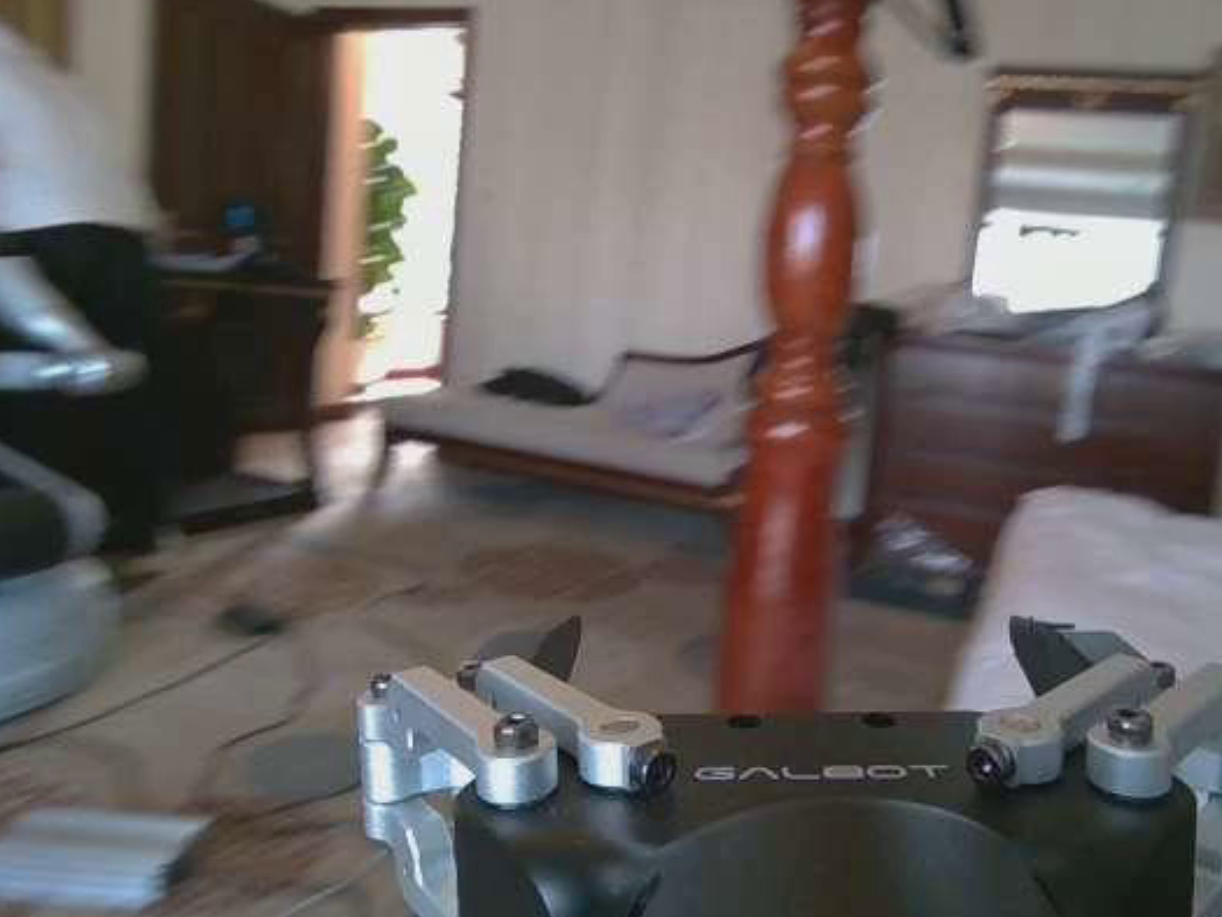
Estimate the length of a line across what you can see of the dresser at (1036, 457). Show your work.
Real span ~ 111.6 cm
Opposite edges: (874, 435), (1219, 482)
Apparent span = sqrt((1219 - 874)**2 + (482 - 435)**2) = 348 px
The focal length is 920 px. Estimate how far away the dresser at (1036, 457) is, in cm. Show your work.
Distance from the camera = focal length * real span / apparent span = 920 * 111.6 / 348 = 295.0 cm
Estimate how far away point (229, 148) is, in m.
4.049
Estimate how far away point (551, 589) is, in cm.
271.5
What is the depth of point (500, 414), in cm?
347.1
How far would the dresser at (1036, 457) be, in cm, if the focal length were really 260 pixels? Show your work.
Distance from the camera = focal length * real span / apparent span = 260 * 111.6 / 348 = 83.4 cm
